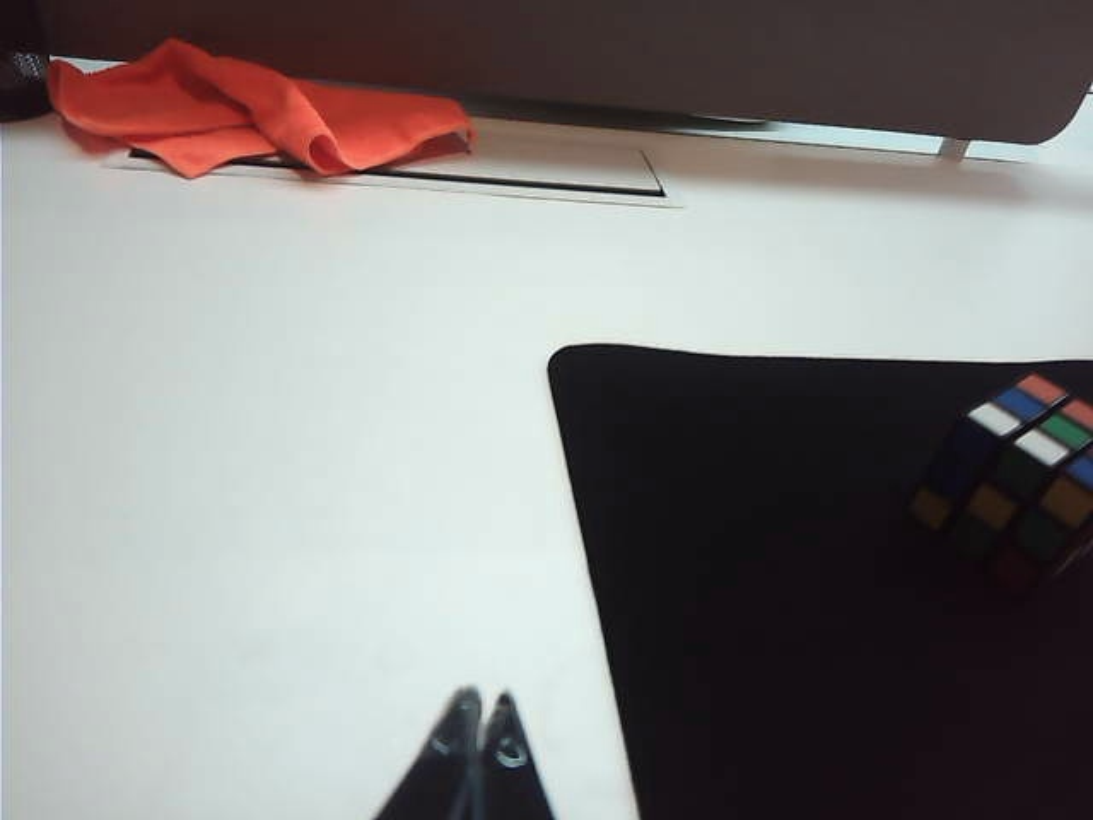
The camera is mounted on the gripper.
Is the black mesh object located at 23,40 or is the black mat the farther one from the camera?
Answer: That's the black mesh object.
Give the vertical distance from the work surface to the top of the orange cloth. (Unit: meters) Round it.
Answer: It reaches 0.04 m.
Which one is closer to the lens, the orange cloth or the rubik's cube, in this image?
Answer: It looks like the rubik's cube is nearer.
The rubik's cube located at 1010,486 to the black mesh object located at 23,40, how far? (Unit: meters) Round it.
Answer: Roughly 0.65 m.
